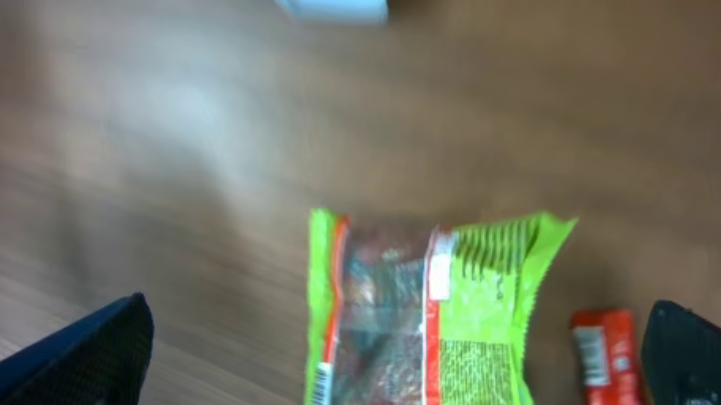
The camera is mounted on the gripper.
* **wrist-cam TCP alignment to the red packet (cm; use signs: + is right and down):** (12.3, 16.5)
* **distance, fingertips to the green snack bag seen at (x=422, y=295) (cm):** 20.2
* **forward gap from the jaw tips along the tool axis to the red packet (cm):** 16.5
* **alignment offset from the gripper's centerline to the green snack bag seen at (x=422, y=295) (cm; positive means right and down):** (1.3, 13.0)
